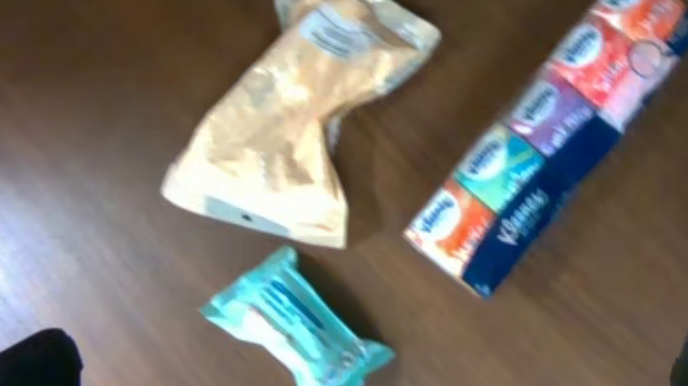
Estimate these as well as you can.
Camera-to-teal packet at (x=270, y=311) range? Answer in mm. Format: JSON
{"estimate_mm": 401}

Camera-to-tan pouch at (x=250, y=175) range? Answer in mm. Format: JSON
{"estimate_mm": 429}

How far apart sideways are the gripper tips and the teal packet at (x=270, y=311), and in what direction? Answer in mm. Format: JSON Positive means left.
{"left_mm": 90}

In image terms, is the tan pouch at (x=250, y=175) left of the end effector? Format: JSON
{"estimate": true}

